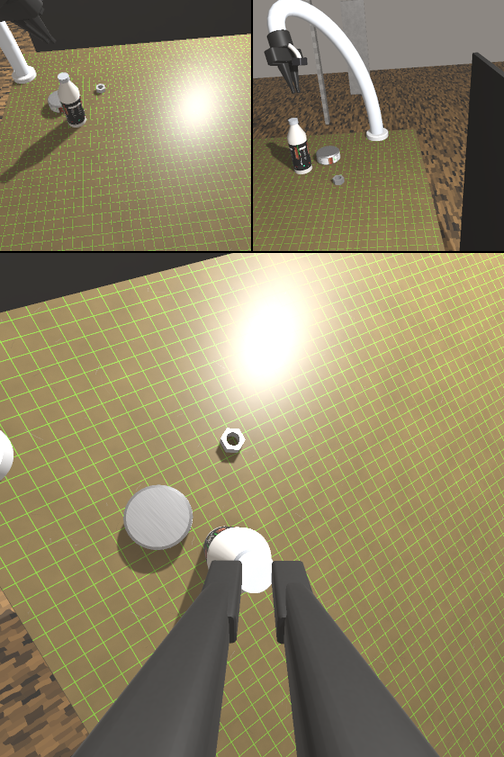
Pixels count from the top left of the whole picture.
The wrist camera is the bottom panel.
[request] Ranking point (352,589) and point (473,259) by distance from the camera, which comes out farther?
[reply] Point (473,259).
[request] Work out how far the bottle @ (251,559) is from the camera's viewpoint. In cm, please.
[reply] 16.9 cm.
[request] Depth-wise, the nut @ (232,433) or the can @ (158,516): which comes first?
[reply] The can.
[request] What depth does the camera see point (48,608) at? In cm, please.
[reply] 30.0 cm.
